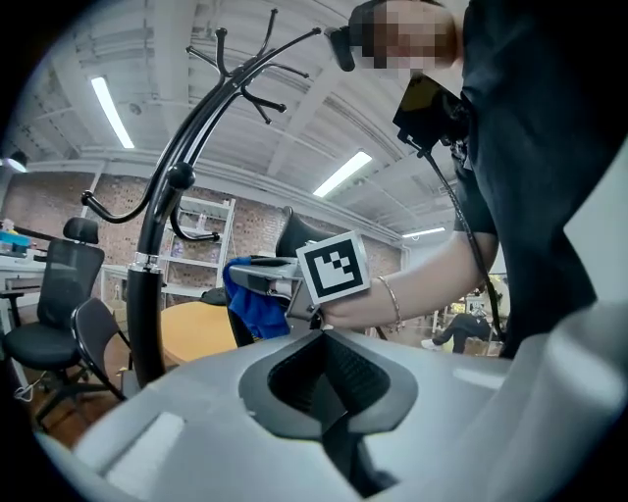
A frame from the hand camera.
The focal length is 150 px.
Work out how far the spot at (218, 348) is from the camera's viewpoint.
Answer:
~361 mm.
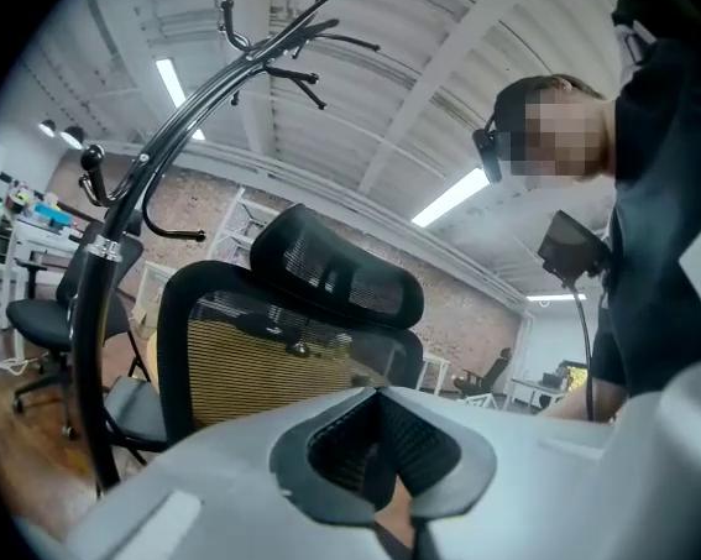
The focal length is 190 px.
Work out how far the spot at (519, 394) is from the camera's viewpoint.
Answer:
~2464 mm.
